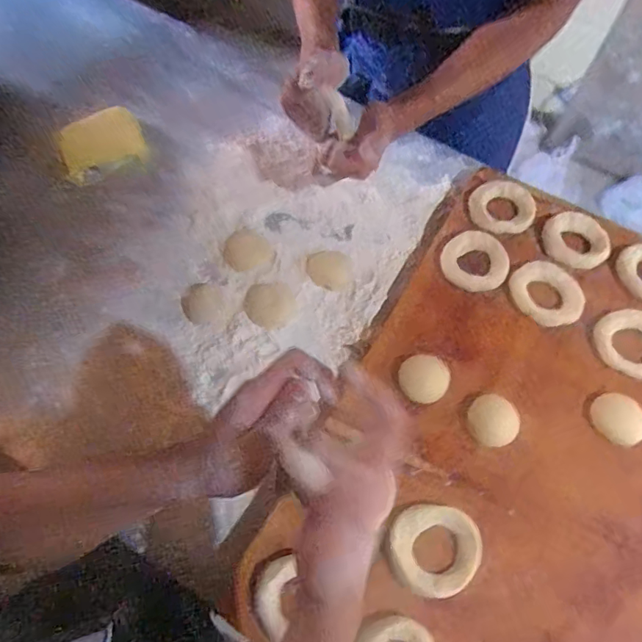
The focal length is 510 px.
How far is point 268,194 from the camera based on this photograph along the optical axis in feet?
2.292

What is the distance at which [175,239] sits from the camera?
64.8 cm

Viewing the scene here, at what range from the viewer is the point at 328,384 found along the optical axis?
0.351 metres

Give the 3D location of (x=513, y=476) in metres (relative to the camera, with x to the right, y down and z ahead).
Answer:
(0.195, 0.158, 0.521)

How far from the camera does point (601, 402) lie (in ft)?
1.803

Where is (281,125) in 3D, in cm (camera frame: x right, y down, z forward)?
(-5.8, -28.7, 75.0)

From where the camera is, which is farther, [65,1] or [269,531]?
[65,1]

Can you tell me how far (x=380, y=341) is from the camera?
60.2 centimetres

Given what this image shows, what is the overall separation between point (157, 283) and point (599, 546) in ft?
1.830

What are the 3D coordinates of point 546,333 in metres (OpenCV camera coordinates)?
(0.259, 0.015, 0.589)

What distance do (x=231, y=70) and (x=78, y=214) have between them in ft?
1.132

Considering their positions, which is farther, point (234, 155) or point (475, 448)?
point (234, 155)

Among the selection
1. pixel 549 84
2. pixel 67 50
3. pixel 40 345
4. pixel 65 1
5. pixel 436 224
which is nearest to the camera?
pixel 40 345

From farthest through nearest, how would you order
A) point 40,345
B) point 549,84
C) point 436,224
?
point 549,84 > point 436,224 > point 40,345

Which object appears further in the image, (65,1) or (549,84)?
(549,84)

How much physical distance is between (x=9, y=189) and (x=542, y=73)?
70.32 inches

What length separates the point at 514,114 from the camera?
83.1 cm

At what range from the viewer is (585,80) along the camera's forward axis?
1.808 metres

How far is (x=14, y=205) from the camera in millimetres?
647

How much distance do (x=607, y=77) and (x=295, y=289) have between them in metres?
1.538

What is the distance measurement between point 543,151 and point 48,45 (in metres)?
1.773

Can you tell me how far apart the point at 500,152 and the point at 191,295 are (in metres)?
0.595

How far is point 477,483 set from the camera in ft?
1.697
